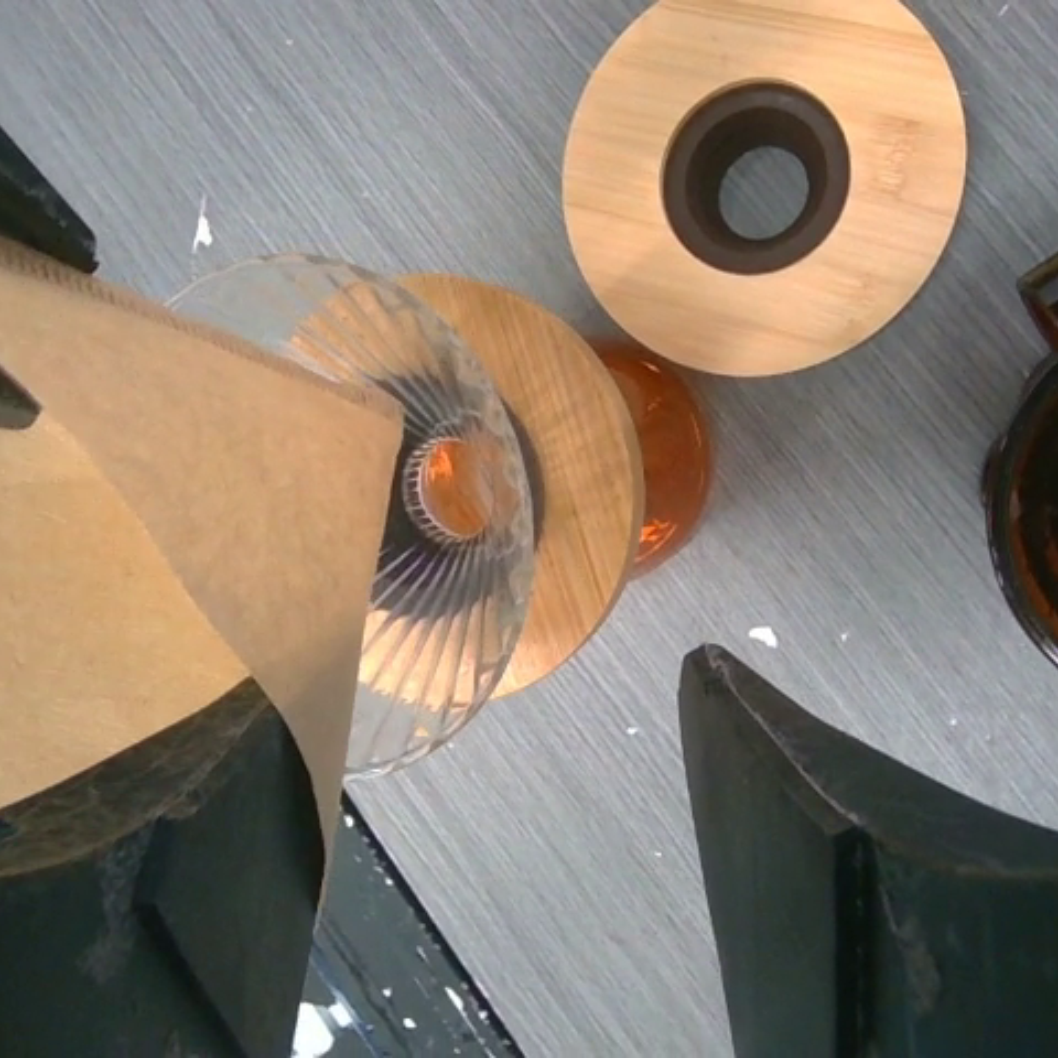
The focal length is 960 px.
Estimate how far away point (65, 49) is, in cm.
40.9
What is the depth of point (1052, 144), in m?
0.285
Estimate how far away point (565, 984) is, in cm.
39.2
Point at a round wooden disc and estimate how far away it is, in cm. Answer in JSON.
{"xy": [732, 320], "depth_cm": 30.0}
